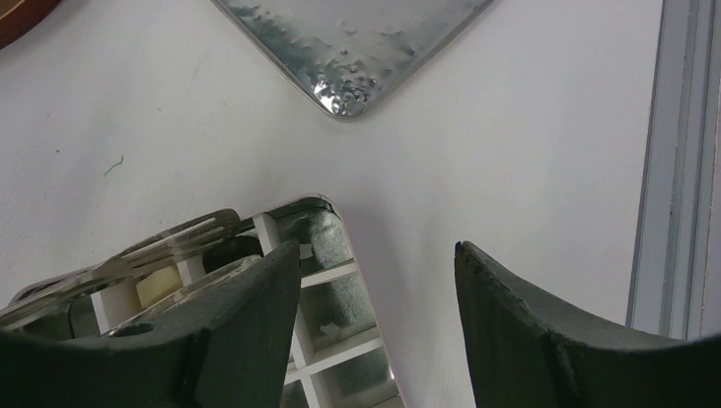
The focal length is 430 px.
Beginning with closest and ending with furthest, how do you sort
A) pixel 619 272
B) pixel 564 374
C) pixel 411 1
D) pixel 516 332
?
pixel 564 374
pixel 516 332
pixel 619 272
pixel 411 1

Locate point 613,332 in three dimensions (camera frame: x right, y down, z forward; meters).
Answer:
(0.043, 0.022, 0.070)

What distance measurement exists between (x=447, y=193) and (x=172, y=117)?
19.8cm

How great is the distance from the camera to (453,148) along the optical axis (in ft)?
0.99

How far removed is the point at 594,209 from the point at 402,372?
17.6cm

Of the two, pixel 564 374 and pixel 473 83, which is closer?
pixel 564 374

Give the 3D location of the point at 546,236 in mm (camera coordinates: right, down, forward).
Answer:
(131, 23, 293)

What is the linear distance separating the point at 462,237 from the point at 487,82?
0.12 meters

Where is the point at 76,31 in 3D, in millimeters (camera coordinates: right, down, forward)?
(-200, -122, 307)

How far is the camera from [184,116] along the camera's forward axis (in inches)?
11.79

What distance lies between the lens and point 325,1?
31.4cm

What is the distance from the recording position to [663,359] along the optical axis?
4.2 centimetres

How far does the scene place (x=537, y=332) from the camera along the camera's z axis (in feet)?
0.23

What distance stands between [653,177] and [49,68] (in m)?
0.44

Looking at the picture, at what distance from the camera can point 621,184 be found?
30.0cm

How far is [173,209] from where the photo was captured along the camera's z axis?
0.29 meters

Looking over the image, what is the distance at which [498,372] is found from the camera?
0.307ft

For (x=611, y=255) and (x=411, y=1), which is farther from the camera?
(x=411, y=1)

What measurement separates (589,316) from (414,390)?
8.63 inches

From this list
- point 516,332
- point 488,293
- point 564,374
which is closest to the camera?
point 564,374

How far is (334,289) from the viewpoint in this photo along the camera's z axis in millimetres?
282

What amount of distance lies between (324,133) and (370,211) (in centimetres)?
6.4
